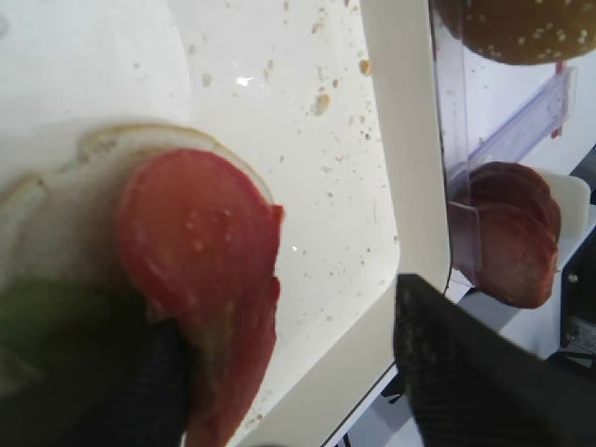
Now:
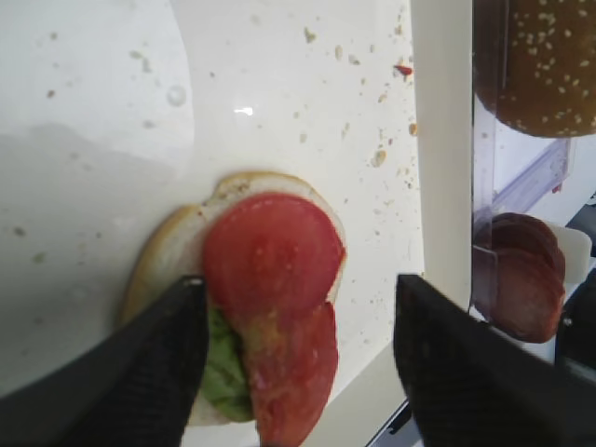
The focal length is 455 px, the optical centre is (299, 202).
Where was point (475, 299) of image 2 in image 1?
[457, 262]
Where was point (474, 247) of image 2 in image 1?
[450, 203]
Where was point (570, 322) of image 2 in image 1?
[576, 279]
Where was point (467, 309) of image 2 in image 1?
[447, 275]
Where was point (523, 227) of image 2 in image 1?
[509, 177]
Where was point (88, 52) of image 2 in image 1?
out of view
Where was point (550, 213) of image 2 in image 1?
[549, 162]
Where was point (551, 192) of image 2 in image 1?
[550, 137]
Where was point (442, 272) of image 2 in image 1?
[417, 235]
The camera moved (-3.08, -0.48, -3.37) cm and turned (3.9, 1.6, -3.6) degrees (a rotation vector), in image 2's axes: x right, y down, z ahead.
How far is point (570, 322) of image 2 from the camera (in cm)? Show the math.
Match in image 1: (576, 279)
Lens distortion: small
With the camera's turn undone = (576, 279) rotated by (-3.9, -1.6, 3.6) degrees = (557, 327)
Disparity in x = 557 - 570 = -13 px
Pixels from centre = 557 - 299 = 258 px
Depth = (focal length · move right - pixels from centre · move ahead) / disparity = (455 · (-3.08) - 258 · (-3.37)) / (-13) = (-1401.4 - (-869.46)) / (-13) = -531.94 / (-13) = 40.9 cm
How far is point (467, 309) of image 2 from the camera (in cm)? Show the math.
Match in image 1: (447, 275)
Lens distortion: small
With the camera's turn undone = (447, 275) rotated by (-3.9, -1.6, 3.6) degrees = (429, 315)
Disparity in x = 429 - 467 = -38 px
Pixels from centre = 429 - 299 = 130 px
Depth = (focal length · move right - pixels from centre · move ahead) / disparity = (455 · (-3.08) - 130 · (-3.37)) / (-38) = (-1401.4 - (-438.1)) / (-38) = -963.3 / (-38) = 25.3 cm
